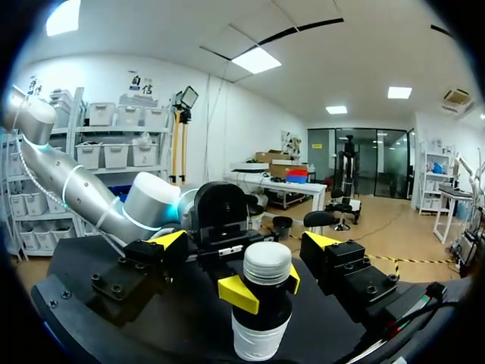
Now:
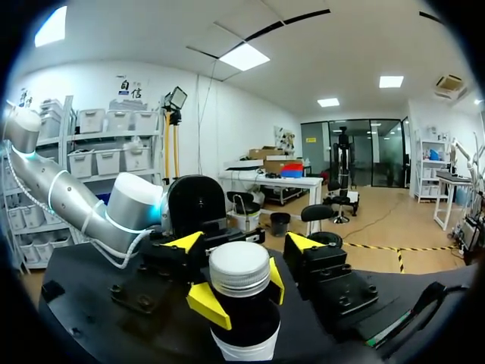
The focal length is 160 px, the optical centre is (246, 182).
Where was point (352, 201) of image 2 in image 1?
[353, 209]
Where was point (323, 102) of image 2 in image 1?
[332, 109]
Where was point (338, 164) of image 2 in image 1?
[342, 172]
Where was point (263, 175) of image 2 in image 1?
[268, 179]
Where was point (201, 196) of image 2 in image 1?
[227, 202]
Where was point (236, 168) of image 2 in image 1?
[241, 170]
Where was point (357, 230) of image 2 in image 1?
[357, 239]
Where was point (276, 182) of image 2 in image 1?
[281, 186]
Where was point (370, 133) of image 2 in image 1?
[376, 142]
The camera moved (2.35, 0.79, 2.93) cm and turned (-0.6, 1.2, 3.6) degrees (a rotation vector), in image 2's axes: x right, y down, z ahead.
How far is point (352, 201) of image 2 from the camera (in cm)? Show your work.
Match in image 1: (353, 209)
Lens distortion: too large to triangulate
Depth ~ 227.8 cm
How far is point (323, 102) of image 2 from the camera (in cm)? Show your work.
Match in image 1: (332, 109)
Lens distortion: too large to triangulate
Depth ~ 342.7 cm
